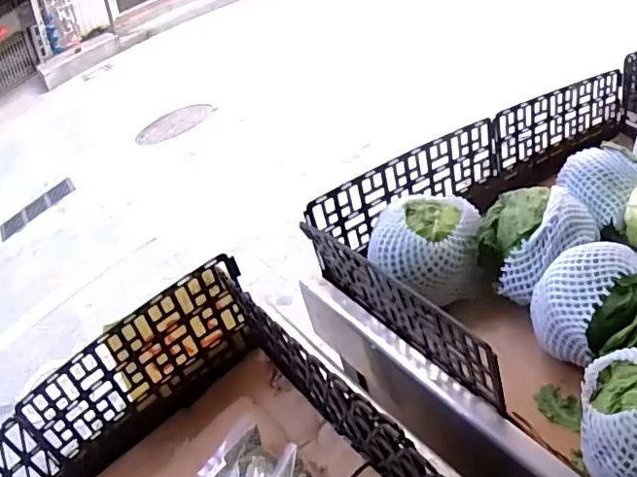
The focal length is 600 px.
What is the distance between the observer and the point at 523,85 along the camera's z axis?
345.4cm

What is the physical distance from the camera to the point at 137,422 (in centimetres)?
76.3

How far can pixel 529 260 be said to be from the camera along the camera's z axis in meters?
0.76

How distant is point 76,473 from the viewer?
71.5cm

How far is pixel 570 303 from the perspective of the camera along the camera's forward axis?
657 mm

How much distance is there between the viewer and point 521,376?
0.73 metres
